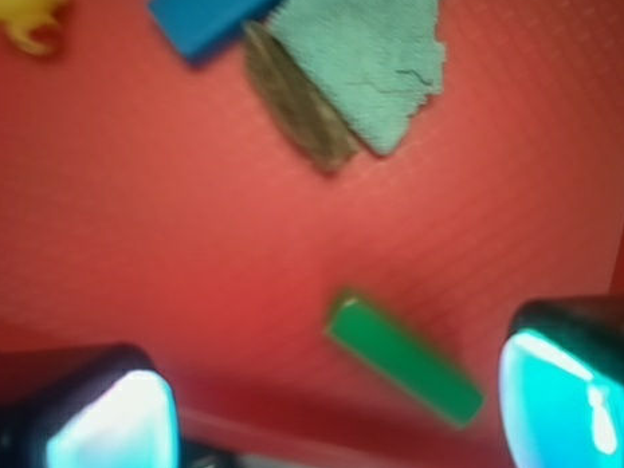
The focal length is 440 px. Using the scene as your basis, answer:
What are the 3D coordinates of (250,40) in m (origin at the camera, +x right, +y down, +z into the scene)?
(-0.027, -0.082, 0.185)

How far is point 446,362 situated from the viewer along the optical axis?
0.179 meters

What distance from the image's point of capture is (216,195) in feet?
0.637

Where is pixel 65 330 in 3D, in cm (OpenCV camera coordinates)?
(-10.8, 4.2, 19.5)

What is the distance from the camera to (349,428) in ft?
0.609

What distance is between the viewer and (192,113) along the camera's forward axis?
193 millimetres

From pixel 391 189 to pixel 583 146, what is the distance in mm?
92

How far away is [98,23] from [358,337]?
177 mm

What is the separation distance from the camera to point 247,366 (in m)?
0.194

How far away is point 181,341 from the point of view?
19.5 centimetres

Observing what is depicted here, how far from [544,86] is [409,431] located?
167mm

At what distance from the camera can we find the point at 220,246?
0.194 metres

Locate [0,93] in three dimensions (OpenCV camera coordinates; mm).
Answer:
(-141, -63, 194)

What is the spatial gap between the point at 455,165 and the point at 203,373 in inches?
5.62

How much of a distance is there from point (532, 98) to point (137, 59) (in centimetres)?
17.8

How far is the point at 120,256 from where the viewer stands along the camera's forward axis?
19.5 cm

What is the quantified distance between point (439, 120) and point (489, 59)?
0.037 metres

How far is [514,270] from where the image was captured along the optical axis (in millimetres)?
194
